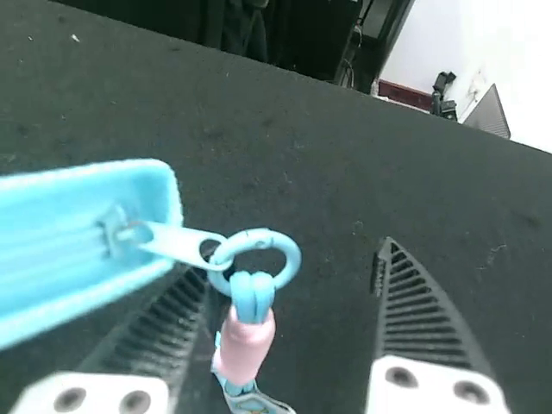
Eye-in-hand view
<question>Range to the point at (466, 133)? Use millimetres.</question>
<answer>About 367 millimeters.</answer>
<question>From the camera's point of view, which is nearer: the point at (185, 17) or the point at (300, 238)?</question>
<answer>The point at (300, 238).</answer>
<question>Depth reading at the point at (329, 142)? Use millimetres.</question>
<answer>About 328 millimeters.</answer>
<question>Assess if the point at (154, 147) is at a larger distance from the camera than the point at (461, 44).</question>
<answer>Nope.</answer>
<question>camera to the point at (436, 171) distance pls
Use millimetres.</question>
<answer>About 328 millimeters.</answer>
